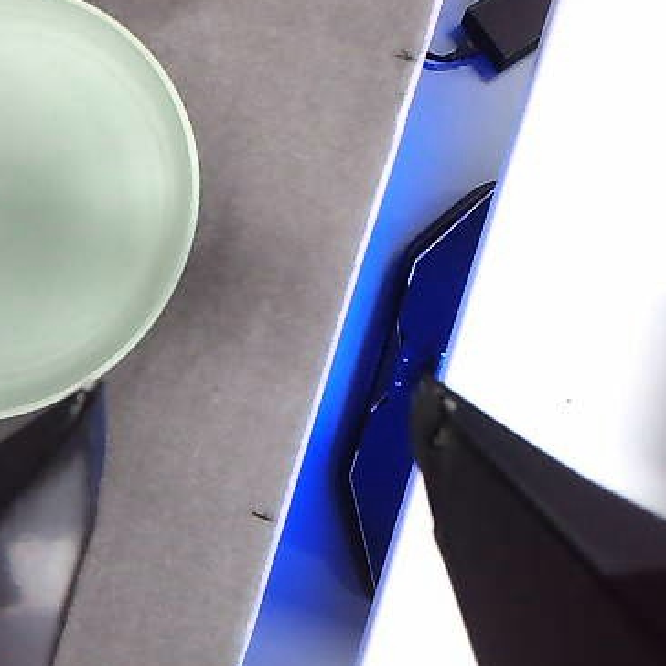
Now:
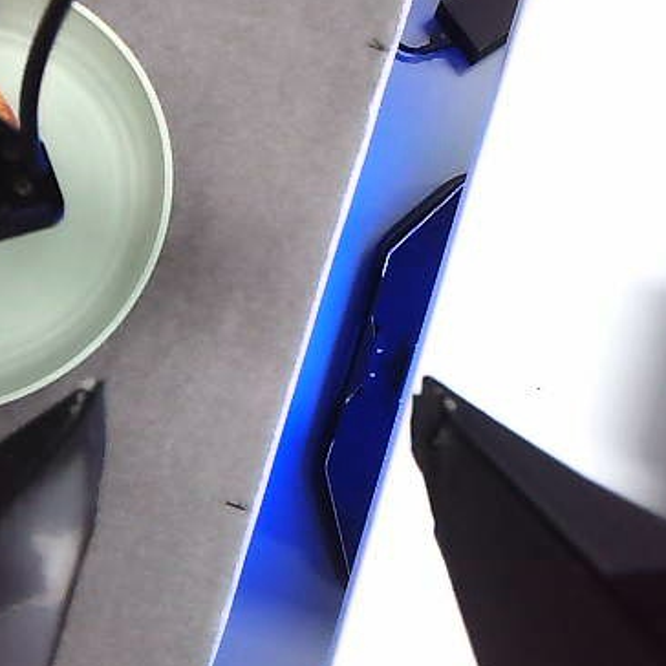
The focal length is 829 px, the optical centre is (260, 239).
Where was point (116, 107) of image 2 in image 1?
[144, 117]
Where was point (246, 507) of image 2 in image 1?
[272, 518]
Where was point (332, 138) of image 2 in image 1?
[359, 148]
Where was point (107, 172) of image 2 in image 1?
[135, 183]
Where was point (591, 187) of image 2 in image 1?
[622, 198]
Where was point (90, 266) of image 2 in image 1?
[118, 275]
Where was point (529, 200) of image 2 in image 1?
[559, 211]
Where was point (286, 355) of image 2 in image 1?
[312, 366]
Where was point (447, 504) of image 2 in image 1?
on the gripper
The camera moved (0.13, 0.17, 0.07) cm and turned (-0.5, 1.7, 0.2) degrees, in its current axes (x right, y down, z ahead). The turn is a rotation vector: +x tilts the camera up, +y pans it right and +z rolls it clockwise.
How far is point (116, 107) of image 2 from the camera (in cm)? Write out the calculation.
In image 1: (144, 117)
Lens distortion: small
Without the rotation = (144, 117) rotated by (0.5, -1.7, -0.2) degrees = (118, 109)
Shift in x = 118 - 116 = 2 px, too small to triangulate
Depth by eye ≈ 38.5 cm
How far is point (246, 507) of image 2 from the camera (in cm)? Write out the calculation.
In image 1: (272, 518)
Lens distortion: small
Without the rotation = (272, 518) rotated by (0.5, -1.7, -0.2) degrees = (248, 510)
Shift in y = 510 - 507 = 3 px, too small to triangulate
Depth by eye ≈ 36.7 cm
